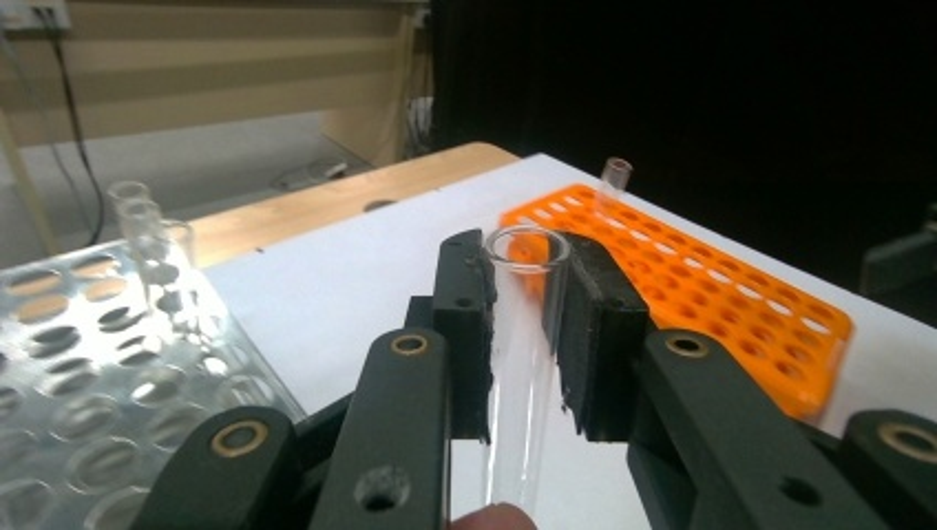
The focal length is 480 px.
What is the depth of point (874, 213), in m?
0.866
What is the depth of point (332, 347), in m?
0.310
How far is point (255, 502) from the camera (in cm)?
5.0
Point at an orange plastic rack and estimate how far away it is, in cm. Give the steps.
Pixel: (710, 294)
Endpoints: (558, 191), (835, 376)
Apparent size = sqrt((835 - 558)^2 + (376 - 191)^2) = 333 px
Real size ≈ 24.4 cm
Distance from the camera = focal length * real size / apparent size = 480 * 24.4 / 333 = 35.2 cm
